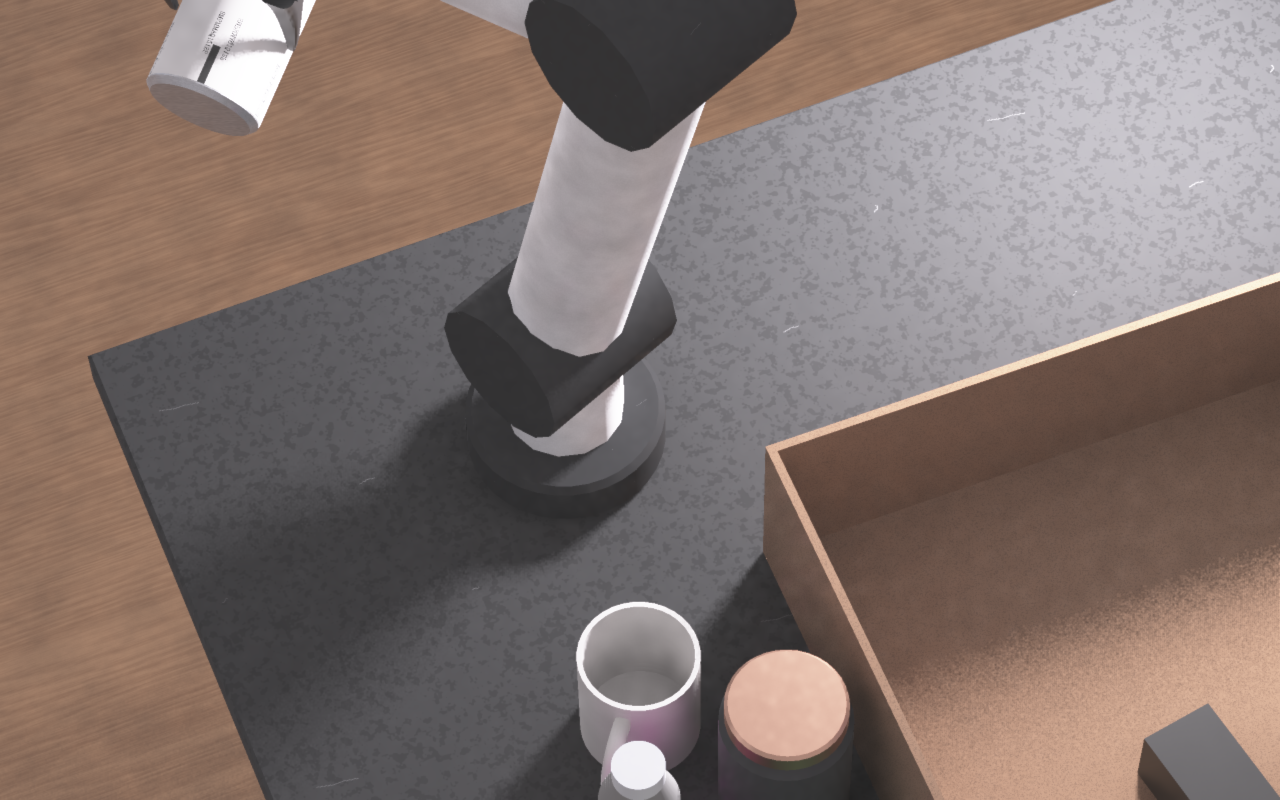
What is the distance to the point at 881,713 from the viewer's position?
7.409 ft

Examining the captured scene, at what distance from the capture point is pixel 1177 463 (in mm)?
2453

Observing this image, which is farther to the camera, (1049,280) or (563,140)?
(1049,280)

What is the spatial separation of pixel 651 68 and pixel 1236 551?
62.8 cm

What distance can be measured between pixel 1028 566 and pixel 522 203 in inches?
54.51

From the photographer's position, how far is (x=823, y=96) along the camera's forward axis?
378.8 cm

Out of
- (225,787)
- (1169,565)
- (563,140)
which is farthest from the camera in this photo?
(225,787)

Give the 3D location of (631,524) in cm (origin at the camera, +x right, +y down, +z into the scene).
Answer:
(-0.5, 7.6, 243.8)

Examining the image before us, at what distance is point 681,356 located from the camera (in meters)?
2.503

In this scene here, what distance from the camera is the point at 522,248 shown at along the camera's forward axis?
7.439 feet

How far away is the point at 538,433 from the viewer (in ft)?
7.742

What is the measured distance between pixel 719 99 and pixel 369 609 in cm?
145.8

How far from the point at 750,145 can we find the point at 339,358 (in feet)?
1.002

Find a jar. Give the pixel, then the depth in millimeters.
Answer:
(785, 731), 2233 millimeters

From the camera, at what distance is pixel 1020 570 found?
241.4 cm

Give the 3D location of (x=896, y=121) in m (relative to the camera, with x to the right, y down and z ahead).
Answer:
(0.166, -0.180, 2.599)

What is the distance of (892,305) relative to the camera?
99.28 inches

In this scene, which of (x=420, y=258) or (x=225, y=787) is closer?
(x=420, y=258)
